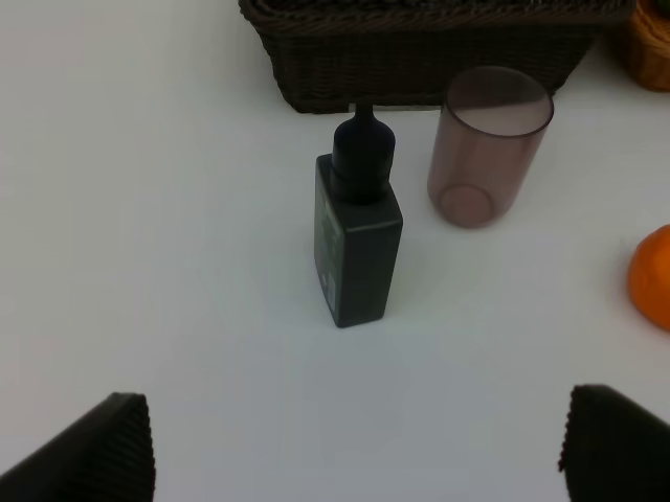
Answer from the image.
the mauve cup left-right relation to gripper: Right.
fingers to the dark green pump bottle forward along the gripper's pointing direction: 215 millimeters.
